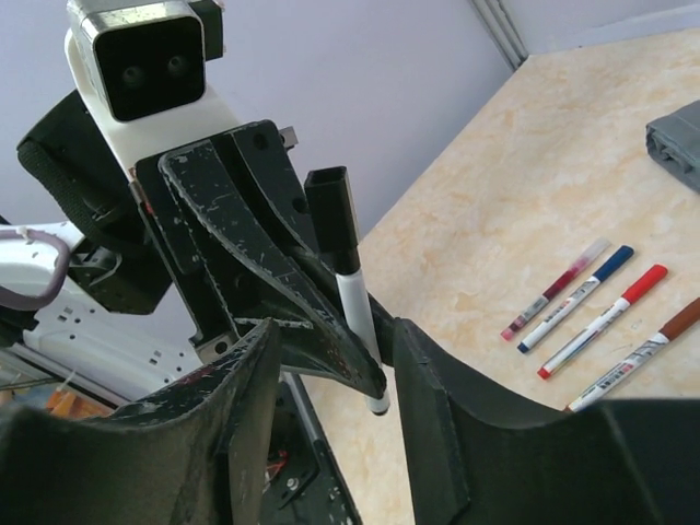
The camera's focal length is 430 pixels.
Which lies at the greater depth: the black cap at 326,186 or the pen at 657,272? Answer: the pen
